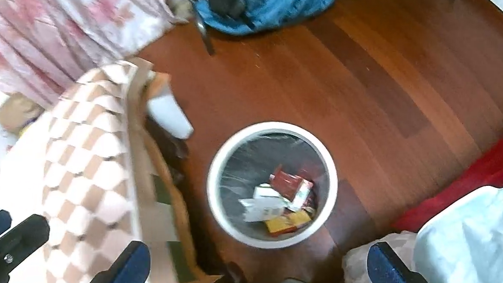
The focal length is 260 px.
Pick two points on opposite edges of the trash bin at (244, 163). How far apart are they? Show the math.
Physical span ~ 24.8 cm
Edge pixels: (207, 185), (337, 185)
Span in the image = 337 - 207 = 130 px
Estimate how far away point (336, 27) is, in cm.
91.7
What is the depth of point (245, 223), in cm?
55.8
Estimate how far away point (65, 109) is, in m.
0.473
